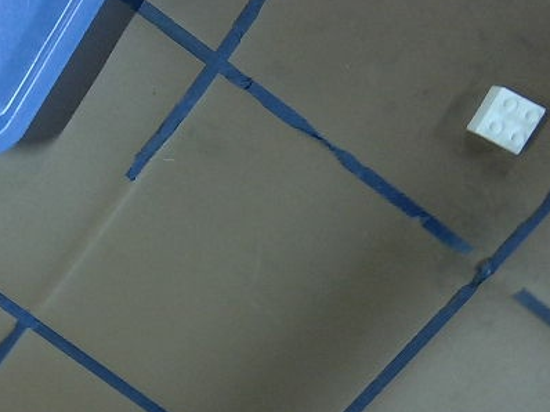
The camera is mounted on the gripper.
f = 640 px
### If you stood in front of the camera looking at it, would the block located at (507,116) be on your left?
Yes.

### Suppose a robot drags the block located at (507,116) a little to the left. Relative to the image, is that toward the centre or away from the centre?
Toward the centre.

